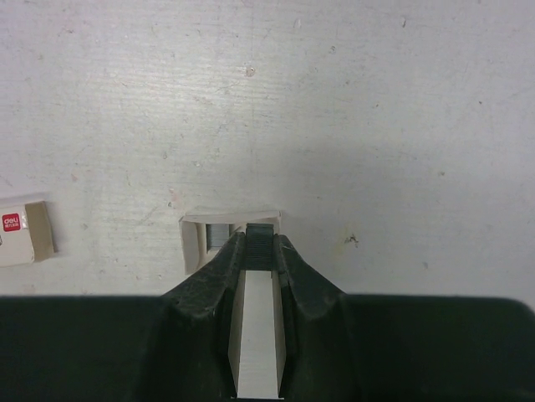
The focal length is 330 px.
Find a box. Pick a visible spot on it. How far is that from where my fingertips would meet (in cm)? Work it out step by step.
Where the fingertips would meet: pixel (259, 241), depth ≈ 14.9 cm
Box: pixel (27, 242), depth ≈ 16.3 cm
Ahead = object depth − fingertip depth = 16.3 − 14.9 = 1.4 cm
Right of the fingertips ≈ -11.7 cm
Down from the fingertips ≈ 0.3 cm
Distance = √(ahead² + right² + down²) = √(1.4² + (-11.7)² + 0.3²) = 11.8 cm
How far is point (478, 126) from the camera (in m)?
0.175
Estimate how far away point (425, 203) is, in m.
0.182
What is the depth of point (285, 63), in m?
0.167
